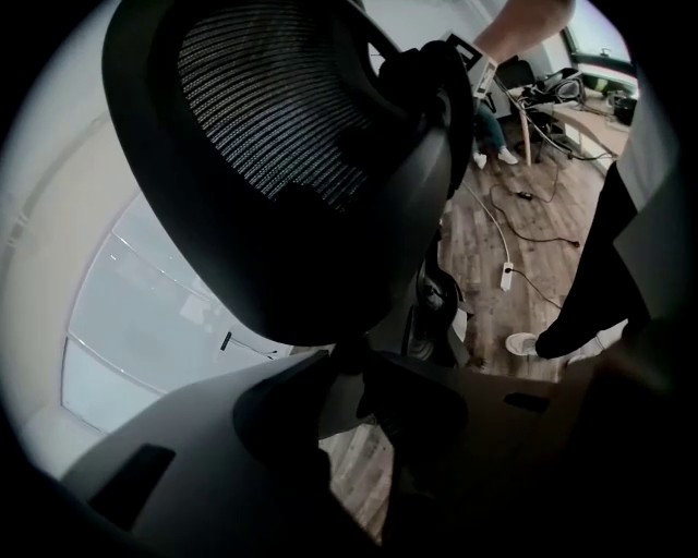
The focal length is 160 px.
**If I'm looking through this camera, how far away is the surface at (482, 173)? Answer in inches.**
52.3

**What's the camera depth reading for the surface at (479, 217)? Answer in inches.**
45.6

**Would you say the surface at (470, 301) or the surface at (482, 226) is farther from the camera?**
surface at (482, 226)

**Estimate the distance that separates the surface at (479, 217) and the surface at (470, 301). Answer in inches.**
31.1

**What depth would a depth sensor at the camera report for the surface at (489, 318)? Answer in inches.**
31.5

